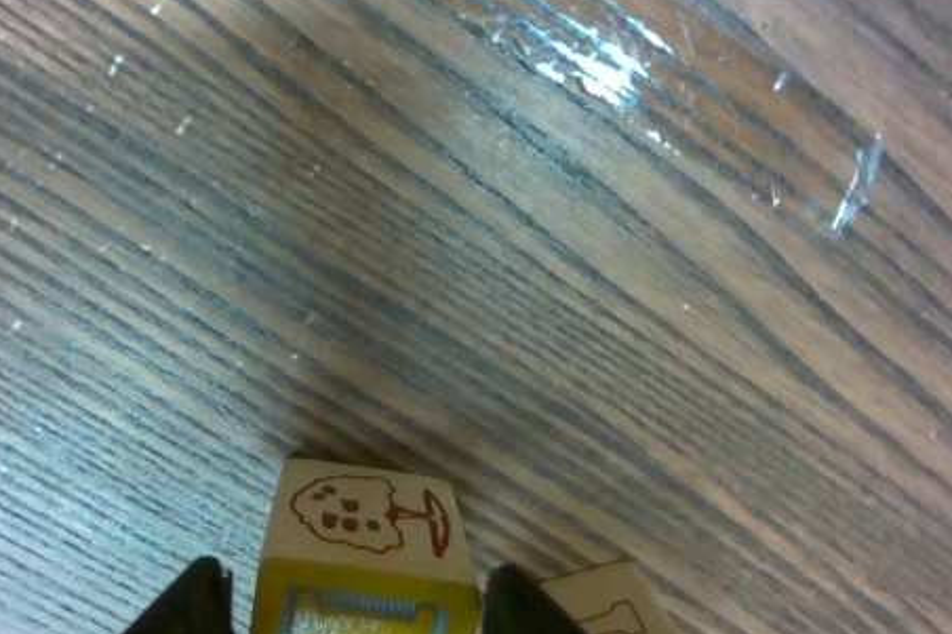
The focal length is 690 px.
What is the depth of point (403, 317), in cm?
11.3
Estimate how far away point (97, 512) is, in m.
0.12
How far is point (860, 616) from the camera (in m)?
0.13
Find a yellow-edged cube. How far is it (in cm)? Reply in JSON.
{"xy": [365, 622], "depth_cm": 9.1}
